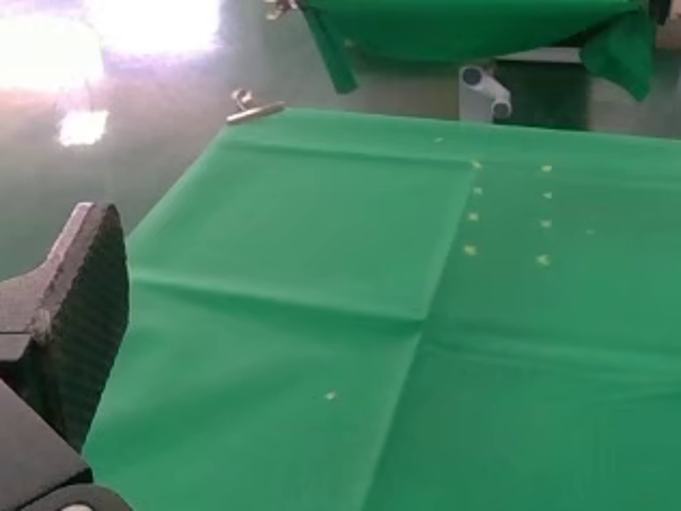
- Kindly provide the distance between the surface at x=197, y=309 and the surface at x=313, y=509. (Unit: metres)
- Estimated: 0.249 m.
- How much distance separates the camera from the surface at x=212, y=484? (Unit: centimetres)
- It's roughly 71.7 cm from the lens.
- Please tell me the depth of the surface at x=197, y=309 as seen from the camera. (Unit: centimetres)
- That's 87.2 cm.
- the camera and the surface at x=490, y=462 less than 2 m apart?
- Yes
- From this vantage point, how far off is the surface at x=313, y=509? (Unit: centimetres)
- 69.6 cm, roughly.
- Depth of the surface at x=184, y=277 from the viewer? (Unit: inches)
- Estimated at 35.9 in.
